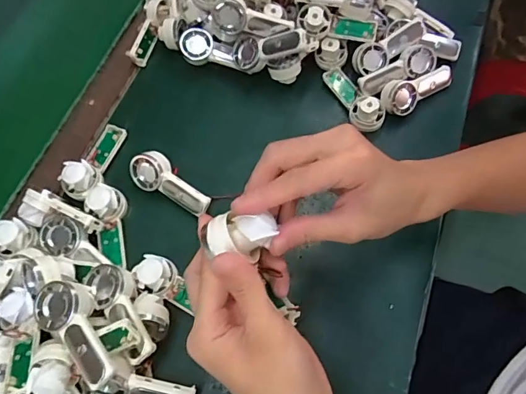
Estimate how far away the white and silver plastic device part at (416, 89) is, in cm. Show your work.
Endpoints: (380, 102), (451, 80)
True span ~ 8.7 cm
Span in the image = sqrt((451 - 380)**2 + (102 - 80)**2) = 74 px
Focal length ~ 440 px
Depth = focal length * true span / span in the image = 440 * 8.7 / 74 = 51.7 cm
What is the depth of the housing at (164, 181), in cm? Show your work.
Endpoints: (134, 156), (200, 215)
True span ~ 9.5 cm
Span in the image = sqrt((200 - 134)**2 + (215 - 156)**2) = 89 px
Depth = focal length * true span / span in the image = 440 * 9.5 / 89 = 47.0 cm
